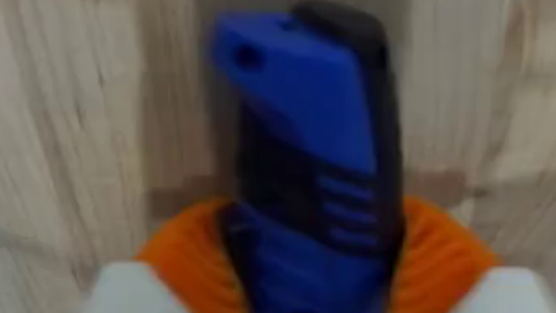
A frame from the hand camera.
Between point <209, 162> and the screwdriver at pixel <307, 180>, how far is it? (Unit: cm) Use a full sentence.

A string stretched from the screwdriver at pixel <307, 180> to point <209, 162> would measure 3.8 cm.

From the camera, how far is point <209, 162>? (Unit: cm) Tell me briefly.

Looking through the camera, point <209, 162> is about 18.8 cm away.

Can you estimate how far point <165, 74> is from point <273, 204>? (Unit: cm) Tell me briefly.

As the crow flies, point <273, 204> to point <165, 74> is 4.8 cm.

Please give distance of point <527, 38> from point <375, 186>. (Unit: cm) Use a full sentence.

Point <375, 186> lies at a distance from point <527, 38> of about 6.3 cm.

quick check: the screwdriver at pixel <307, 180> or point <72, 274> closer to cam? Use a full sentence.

Of the screwdriver at pixel <307, 180> and point <72, 274>, the one in front from the camera's view is the screwdriver at pixel <307, 180>.

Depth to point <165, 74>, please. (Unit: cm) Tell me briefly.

Looking through the camera, point <165, 74> is about 17.3 cm away.

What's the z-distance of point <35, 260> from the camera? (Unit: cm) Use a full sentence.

Seen from the camera, point <35, 260> lies at a depth of 20.4 cm.

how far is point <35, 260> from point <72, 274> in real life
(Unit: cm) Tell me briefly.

Between point <72, 274> and point <35, 260>, the distance is 1.3 cm.

